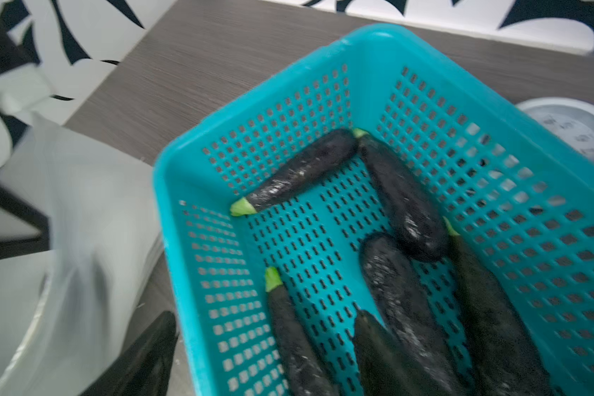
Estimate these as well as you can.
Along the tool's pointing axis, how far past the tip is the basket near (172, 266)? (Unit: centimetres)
Around 7.1 cm.
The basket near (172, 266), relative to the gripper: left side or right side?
Left.
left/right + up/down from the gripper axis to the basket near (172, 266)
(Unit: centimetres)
7.4 cm to the left, 4.1 cm down.
